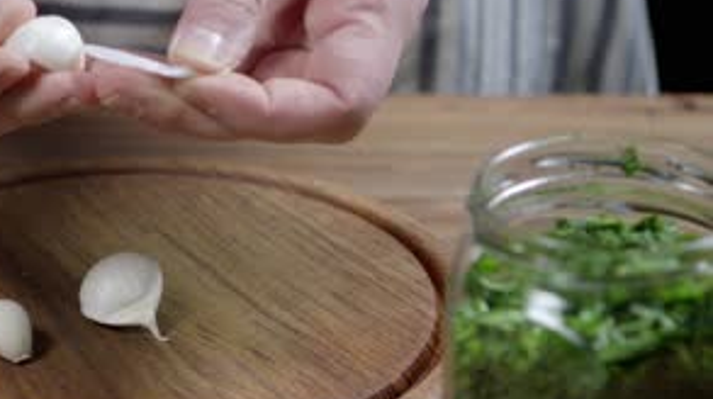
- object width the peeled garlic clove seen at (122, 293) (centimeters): 2
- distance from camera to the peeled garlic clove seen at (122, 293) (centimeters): 65
